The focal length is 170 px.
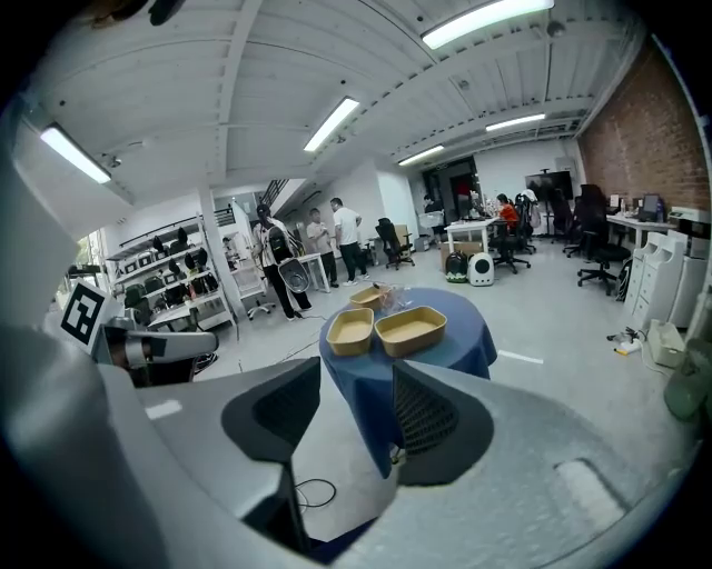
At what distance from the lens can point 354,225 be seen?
305.4 cm

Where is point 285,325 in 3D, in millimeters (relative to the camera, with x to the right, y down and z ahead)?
(-950, 598, 2113)

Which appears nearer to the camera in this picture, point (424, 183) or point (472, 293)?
point (472, 293)

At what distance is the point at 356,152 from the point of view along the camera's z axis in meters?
3.385

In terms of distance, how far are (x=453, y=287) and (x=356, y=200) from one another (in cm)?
347.7

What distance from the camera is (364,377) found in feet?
1.051

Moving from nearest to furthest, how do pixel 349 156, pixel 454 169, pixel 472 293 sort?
1. pixel 472 293
2. pixel 349 156
3. pixel 454 169

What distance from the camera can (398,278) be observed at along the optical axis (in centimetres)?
290.1

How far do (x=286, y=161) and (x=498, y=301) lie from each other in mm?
4324

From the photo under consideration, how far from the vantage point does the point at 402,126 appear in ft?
8.256

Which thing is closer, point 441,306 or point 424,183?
point 441,306

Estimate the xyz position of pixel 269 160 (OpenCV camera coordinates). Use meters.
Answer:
(-1.730, -2.398, 2.722)

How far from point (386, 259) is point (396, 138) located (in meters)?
2.836

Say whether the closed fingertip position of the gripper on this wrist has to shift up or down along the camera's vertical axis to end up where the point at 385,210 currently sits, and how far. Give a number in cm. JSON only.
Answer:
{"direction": "up", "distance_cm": 176.3}

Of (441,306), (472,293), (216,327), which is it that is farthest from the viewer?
(216,327)

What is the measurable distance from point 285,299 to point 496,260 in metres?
3.265

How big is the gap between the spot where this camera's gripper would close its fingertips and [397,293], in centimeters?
46.5

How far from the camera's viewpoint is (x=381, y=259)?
4.096 meters

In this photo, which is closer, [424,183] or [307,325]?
[307,325]

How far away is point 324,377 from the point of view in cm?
114.8

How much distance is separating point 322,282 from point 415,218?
3.340 meters

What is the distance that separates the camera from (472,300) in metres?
1.604

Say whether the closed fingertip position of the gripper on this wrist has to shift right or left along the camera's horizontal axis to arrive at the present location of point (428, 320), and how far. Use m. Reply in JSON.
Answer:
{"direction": "right", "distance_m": 0.203}

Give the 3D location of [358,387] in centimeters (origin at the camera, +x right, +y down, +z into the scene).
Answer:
(0.5, 23.1, 32.7)

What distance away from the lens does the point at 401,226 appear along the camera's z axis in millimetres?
4064

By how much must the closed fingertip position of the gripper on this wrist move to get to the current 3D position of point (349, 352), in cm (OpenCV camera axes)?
(-0.9, 12.2, 28.1)

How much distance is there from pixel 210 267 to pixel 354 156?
3841 millimetres
